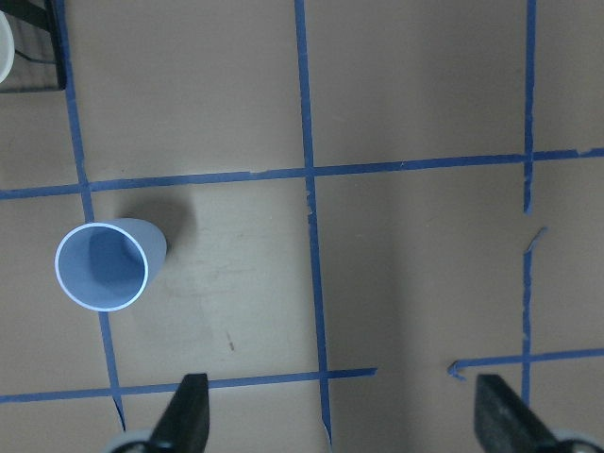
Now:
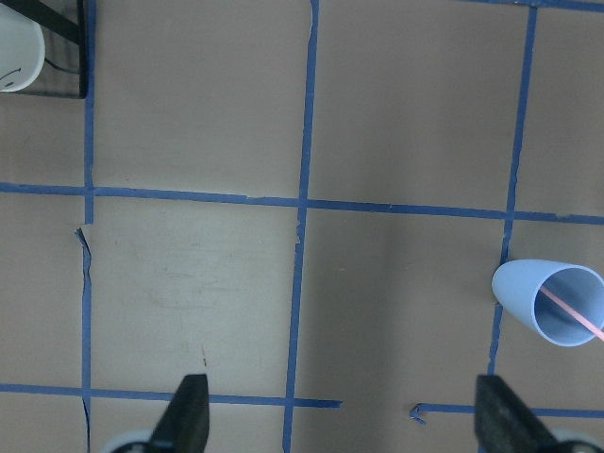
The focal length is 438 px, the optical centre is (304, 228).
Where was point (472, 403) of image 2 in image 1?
[507, 354]
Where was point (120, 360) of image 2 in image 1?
[144, 355]
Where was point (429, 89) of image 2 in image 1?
[431, 31]
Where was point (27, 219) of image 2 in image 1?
[26, 225]
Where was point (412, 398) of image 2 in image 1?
[448, 356]
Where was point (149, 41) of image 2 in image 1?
[123, 17]
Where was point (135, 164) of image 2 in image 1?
[129, 153]
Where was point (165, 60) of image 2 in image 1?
[144, 37]
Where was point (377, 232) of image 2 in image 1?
[391, 192]
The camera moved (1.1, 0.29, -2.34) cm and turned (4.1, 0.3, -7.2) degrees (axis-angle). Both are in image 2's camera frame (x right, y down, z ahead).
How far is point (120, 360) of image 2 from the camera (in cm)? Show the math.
Same point in image 1: (144, 355)
Lens distortion: small
With the camera's turn undone = (144, 355) rotated by (-4.1, -0.3, 7.2) degrees = (121, 368)
Parallax in y = 368 - 360 = 8 px, too small to triangulate
Estimated depth ≈ 51.6 cm
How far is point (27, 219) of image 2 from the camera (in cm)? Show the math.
Same point in image 1: (26, 225)
Lens distortion: small
With the camera's turn undone = (26, 225) rotated by (-4.1, -0.3, 7.2) degrees = (24, 221)
Parallax in x = 24 - 27 = -3 px, too small to triangulate
Estimated depth ≈ 49.4 cm
